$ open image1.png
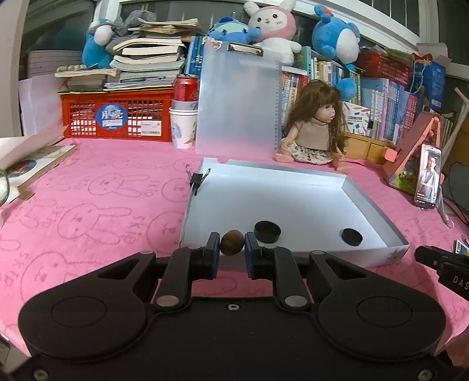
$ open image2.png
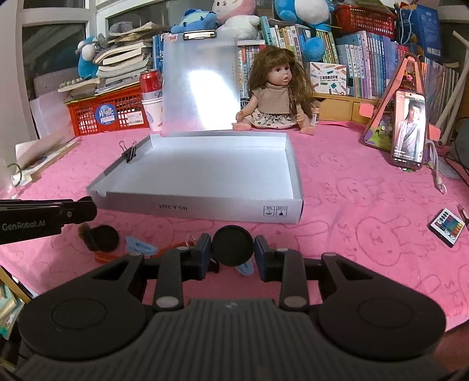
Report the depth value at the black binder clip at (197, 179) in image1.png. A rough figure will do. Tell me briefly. That's 32 cm.
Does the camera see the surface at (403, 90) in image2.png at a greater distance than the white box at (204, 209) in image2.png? Yes.
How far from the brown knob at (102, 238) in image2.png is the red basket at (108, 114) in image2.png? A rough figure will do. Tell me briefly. Looks like 61 cm.
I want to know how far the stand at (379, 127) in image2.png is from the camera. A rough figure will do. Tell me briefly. 42 cm or so.
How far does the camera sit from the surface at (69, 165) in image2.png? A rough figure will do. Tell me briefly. About 44 cm from the camera.
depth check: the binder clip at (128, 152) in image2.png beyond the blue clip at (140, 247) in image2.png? Yes.
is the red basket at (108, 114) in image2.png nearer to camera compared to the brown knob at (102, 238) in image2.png No.
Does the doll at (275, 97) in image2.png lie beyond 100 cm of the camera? No.
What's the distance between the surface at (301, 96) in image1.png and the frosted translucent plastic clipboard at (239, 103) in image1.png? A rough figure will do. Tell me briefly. Around 16 cm, point to point.
